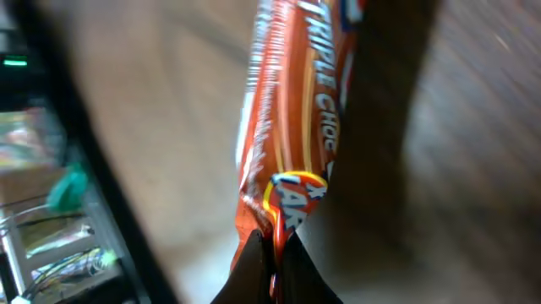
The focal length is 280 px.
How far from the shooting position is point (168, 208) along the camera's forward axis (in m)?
0.205

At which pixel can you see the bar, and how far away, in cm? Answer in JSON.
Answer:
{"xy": [292, 119], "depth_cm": 7.8}

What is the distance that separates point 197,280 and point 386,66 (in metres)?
0.186

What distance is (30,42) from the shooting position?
305 millimetres

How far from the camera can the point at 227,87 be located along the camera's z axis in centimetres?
14.0

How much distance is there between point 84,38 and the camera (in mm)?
248

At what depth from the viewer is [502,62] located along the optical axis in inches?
2.78

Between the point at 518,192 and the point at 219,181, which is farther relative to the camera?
the point at 219,181

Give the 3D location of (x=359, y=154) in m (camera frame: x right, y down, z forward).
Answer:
(0.034, 0.001, 0.101)

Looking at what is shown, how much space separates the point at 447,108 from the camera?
8.0 cm

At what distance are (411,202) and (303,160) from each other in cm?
4.4

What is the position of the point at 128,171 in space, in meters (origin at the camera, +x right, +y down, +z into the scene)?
(-0.123, 0.018, 0.241)

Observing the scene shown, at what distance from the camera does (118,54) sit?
211mm

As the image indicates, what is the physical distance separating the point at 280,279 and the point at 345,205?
55 millimetres

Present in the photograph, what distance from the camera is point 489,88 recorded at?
73 mm

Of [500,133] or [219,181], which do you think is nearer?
[500,133]

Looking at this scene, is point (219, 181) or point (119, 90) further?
point (119, 90)

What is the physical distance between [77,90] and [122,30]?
0.131 metres
